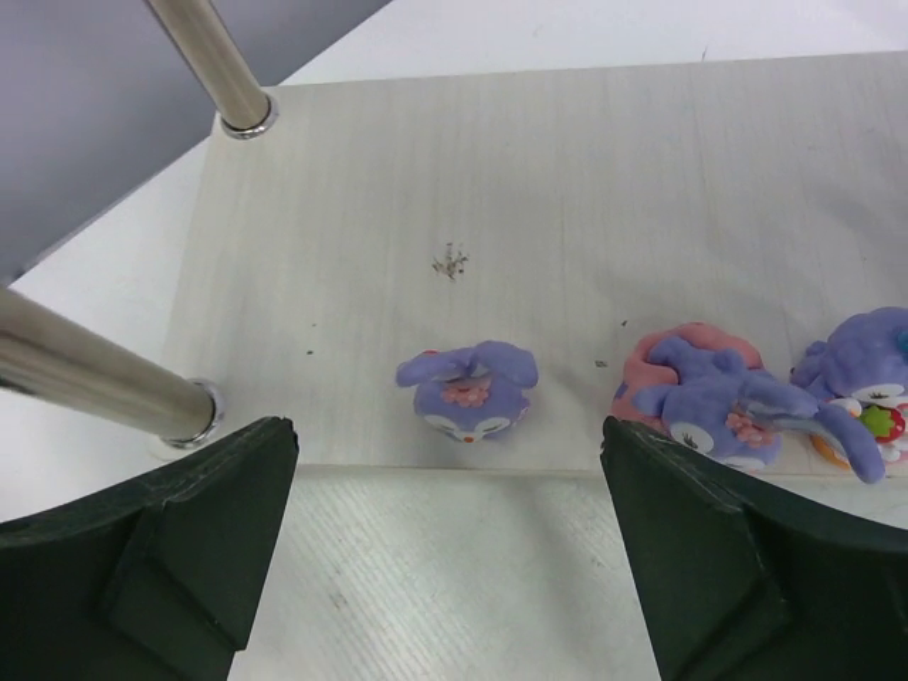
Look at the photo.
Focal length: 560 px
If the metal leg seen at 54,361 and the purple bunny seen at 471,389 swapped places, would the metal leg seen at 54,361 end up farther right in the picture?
Yes
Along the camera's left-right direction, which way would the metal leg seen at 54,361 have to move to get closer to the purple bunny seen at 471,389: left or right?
Right
